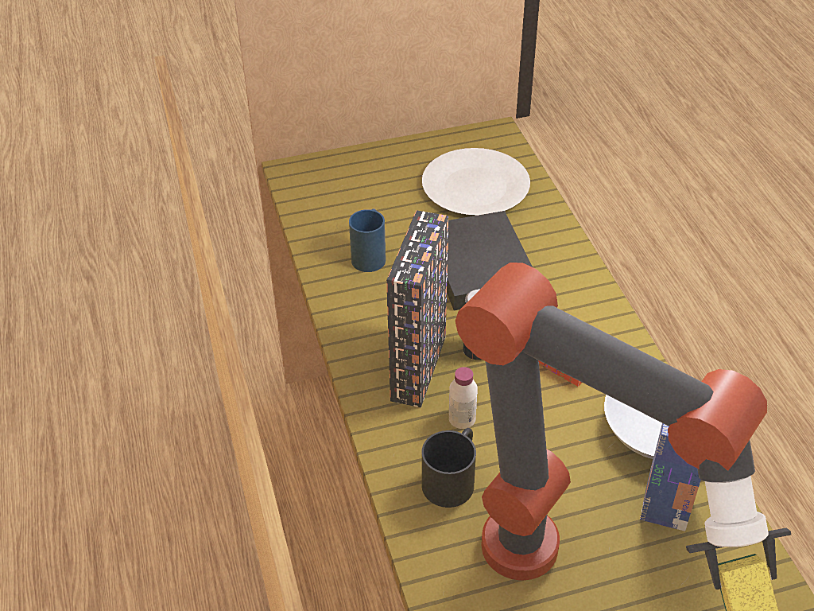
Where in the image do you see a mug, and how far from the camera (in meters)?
[448,459], 1.759 meters

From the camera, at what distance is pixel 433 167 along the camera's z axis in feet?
7.600

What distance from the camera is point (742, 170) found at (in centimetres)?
352.0

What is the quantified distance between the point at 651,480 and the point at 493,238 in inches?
26.18

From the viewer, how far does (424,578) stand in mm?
1622

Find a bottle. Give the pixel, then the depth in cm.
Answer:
(463, 398), 177.1 cm

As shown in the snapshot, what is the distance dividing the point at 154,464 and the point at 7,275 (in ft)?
2.921

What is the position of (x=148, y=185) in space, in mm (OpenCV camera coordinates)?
(-841, -389, 3492)

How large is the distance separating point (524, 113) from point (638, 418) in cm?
208.1

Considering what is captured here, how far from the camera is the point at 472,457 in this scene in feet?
5.599

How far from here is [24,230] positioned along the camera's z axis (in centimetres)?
333.9

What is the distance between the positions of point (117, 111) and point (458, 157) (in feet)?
6.150

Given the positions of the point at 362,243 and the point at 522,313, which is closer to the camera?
the point at 522,313

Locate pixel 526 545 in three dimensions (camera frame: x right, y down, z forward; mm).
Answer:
(177, 355, 1592)

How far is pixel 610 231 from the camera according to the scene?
10.864 feet

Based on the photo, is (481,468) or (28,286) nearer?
(481,468)

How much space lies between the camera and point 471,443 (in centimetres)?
169.2

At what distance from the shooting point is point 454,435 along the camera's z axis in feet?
5.620
